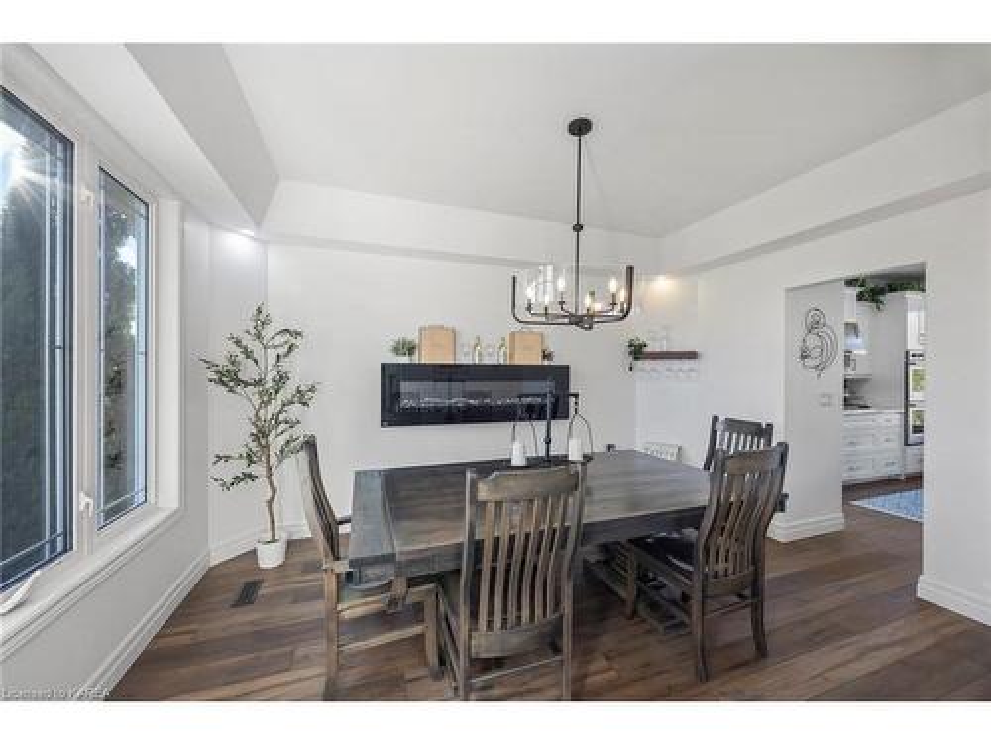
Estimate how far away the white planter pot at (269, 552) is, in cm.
277.3
